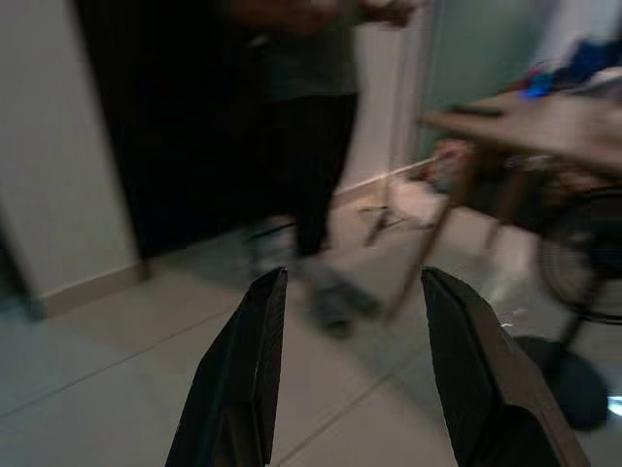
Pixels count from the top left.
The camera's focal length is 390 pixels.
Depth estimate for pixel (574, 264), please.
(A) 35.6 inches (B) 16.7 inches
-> (A)
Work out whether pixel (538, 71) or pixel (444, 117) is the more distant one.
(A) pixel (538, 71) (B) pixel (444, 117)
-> (A)
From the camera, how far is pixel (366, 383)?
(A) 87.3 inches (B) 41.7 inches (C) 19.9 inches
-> (B)
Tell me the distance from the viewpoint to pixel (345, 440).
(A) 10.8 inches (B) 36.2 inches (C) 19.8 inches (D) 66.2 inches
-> (B)
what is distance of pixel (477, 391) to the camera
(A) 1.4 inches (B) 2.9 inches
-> (B)
